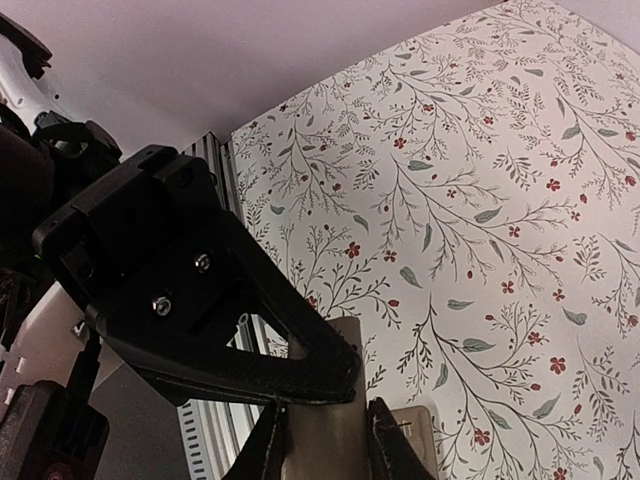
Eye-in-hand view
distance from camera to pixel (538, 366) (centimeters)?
Roughly 26 cm
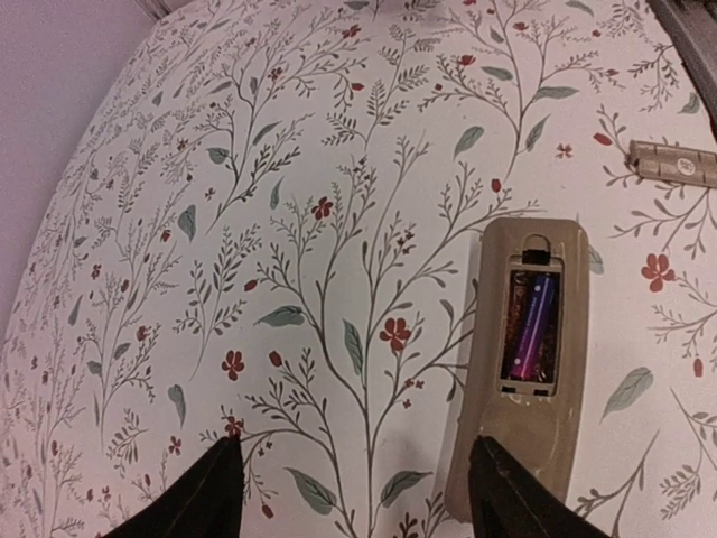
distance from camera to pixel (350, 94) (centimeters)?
Roughly 26 cm
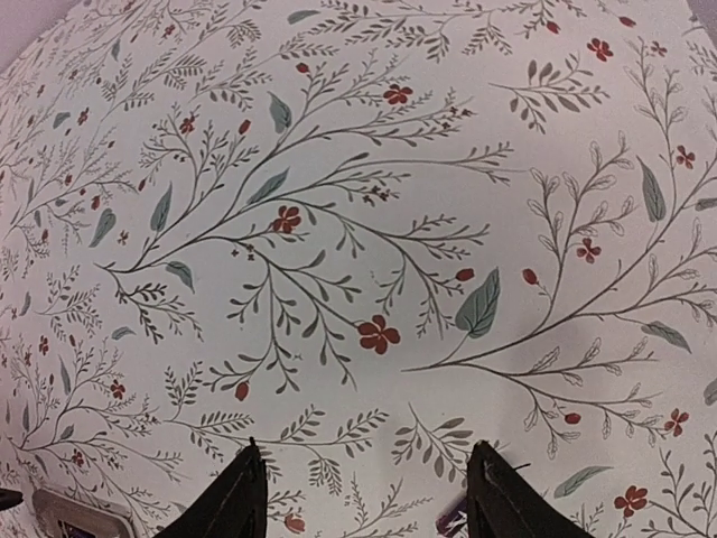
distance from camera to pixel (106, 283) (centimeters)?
Roughly 22 cm
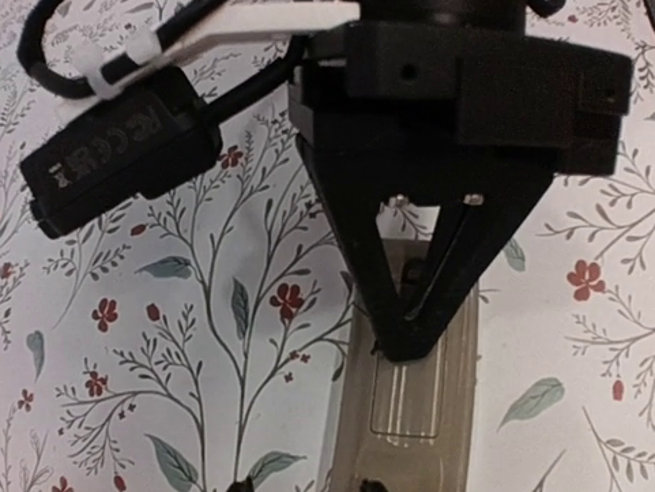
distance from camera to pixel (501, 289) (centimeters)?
Roughly 19 cm
